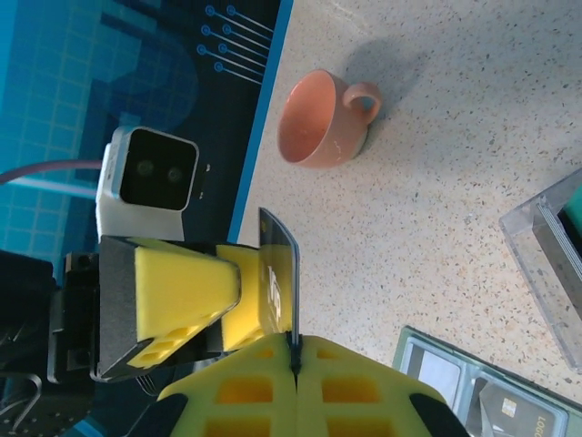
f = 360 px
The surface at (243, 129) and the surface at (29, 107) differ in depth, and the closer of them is the surface at (29, 107).
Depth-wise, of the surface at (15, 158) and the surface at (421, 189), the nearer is the surface at (421, 189).
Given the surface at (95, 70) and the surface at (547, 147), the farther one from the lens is the surface at (95, 70).
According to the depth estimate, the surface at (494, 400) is 10.6 inches from the camera.
